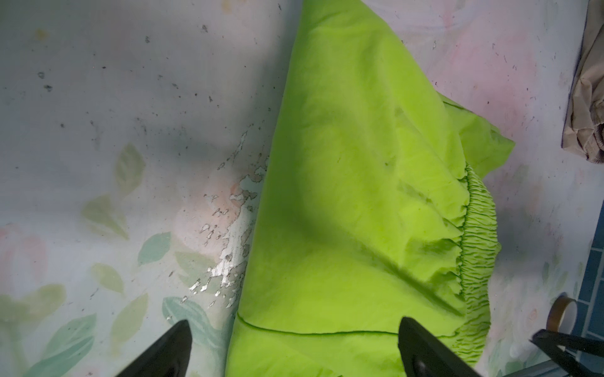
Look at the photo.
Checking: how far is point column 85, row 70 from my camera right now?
It's roughly 12.8 cm from the lens.

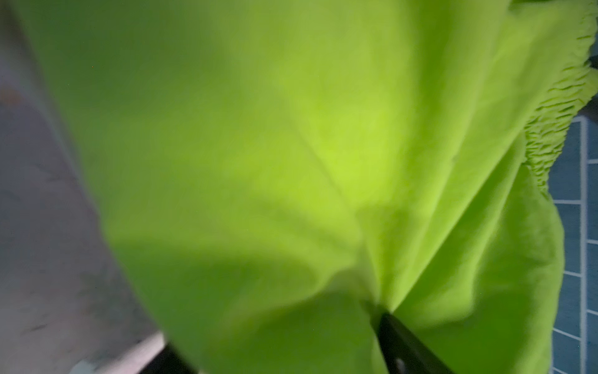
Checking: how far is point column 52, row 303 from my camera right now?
It's roughly 8.1 cm from the lens.

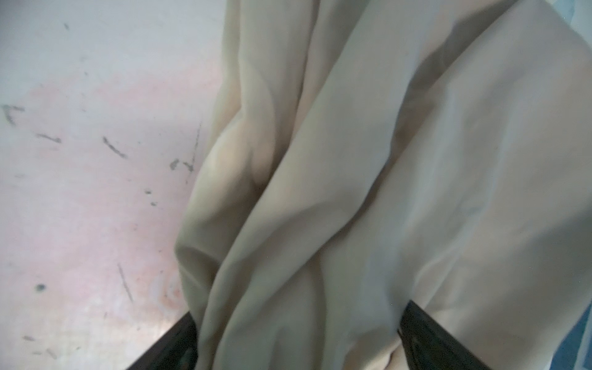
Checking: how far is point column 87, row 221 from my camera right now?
It's roughly 8.5 cm from the lens.

